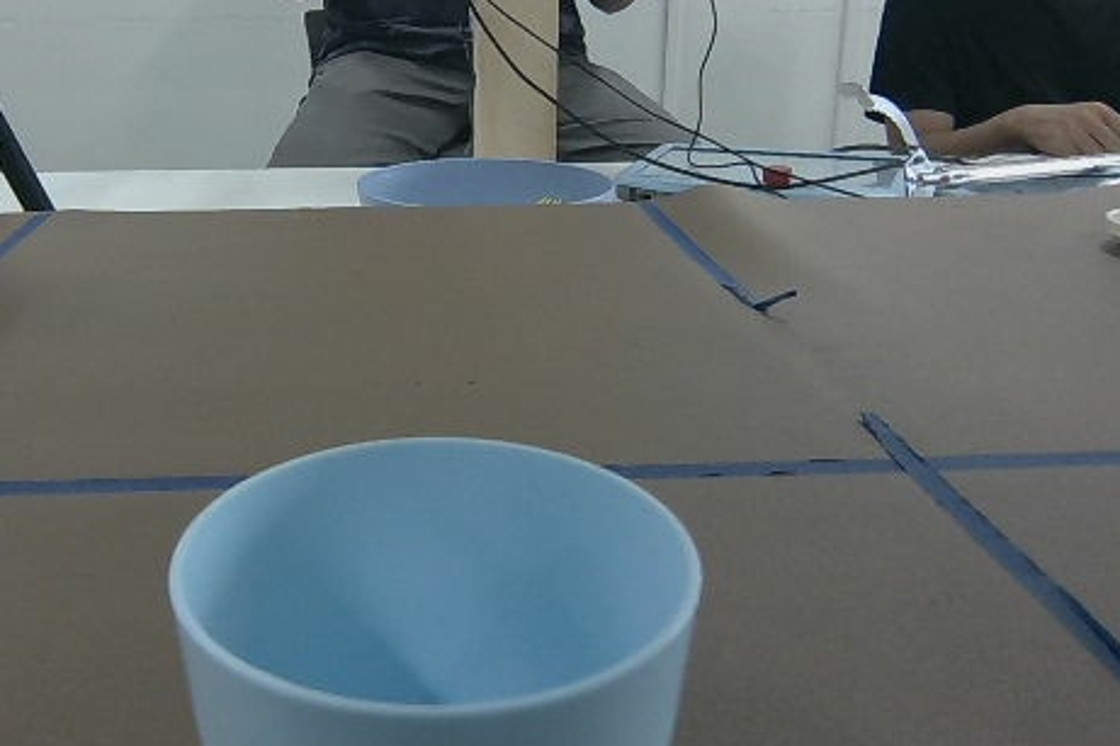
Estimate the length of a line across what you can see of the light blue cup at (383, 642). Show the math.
Actual span ≈ 6.9 cm
Endpoints: (180, 642), (691, 642)
Span in the image = 691 − 180 = 511 px
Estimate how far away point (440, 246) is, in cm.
65.9
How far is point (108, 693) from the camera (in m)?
0.27
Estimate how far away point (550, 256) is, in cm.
64.0
